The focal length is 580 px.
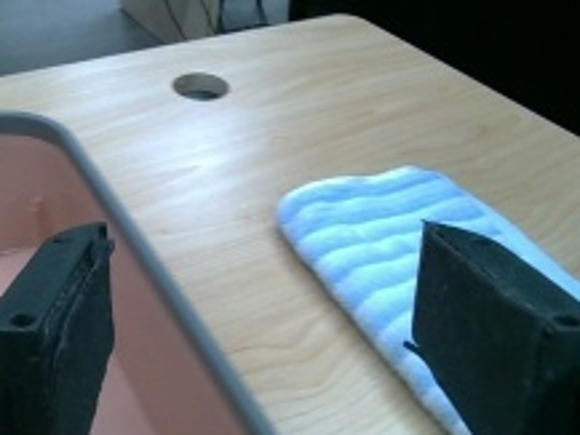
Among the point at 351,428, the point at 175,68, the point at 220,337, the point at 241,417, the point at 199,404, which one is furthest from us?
the point at 175,68

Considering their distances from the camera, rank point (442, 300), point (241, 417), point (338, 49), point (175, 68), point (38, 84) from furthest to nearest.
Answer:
point (338, 49), point (175, 68), point (38, 84), point (241, 417), point (442, 300)

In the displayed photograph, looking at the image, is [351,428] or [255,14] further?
[255,14]

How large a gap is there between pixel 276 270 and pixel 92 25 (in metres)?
1.810

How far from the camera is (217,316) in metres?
0.310

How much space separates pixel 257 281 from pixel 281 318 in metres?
0.029

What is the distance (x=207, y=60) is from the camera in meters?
0.543

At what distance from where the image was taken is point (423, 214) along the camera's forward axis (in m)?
0.379

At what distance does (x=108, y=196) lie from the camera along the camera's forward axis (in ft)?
0.767

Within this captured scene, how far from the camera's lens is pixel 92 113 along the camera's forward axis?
0.443m

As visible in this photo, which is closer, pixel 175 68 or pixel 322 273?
pixel 322 273

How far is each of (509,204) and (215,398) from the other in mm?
311

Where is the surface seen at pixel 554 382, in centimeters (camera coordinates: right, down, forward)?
(3.2, 2.0, 7.5)

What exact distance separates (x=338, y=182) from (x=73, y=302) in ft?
0.988

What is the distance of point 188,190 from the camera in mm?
388

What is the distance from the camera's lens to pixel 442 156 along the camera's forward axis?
1.539ft

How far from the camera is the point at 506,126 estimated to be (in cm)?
52.1

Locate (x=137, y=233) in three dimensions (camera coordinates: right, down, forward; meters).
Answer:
(-0.059, 0.006, 0.220)

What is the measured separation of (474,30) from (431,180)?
93.4 cm

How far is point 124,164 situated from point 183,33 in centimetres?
146.4

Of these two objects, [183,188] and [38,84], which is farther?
[38,84]

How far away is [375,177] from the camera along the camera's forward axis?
394 millimetres

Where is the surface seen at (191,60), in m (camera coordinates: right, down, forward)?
(-0.093, -0.147, 0.538)
